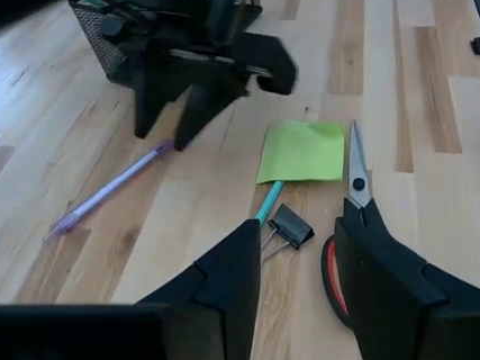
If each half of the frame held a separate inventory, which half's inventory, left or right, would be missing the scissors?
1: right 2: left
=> 2
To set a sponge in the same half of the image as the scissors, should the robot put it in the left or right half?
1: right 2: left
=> 1
